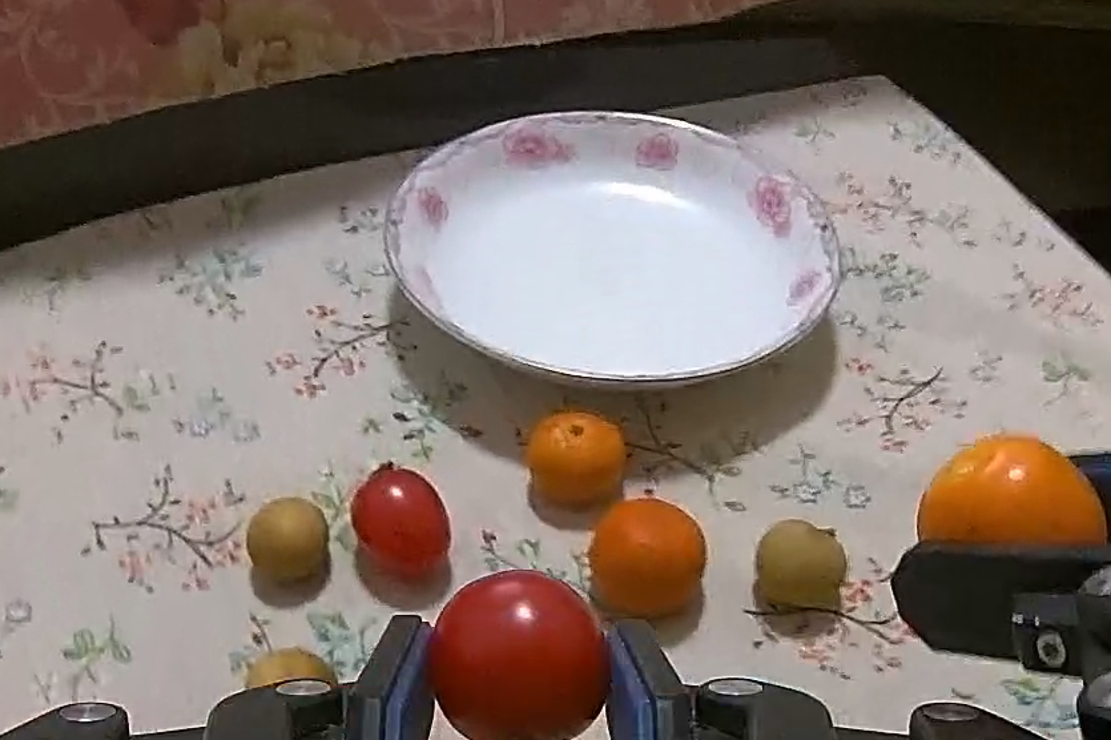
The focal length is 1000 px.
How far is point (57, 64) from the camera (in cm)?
39.9
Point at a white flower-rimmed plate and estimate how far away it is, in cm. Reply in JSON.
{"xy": [591, 249], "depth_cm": 42.8}
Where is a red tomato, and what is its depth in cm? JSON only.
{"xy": [516, 664], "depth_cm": 14.2}
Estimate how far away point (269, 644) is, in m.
0.293
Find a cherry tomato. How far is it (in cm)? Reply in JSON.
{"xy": [398, 514], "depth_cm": 30.2}
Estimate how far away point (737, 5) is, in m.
0.487
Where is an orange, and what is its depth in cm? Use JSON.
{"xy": [1005, 490], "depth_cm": 14.8}
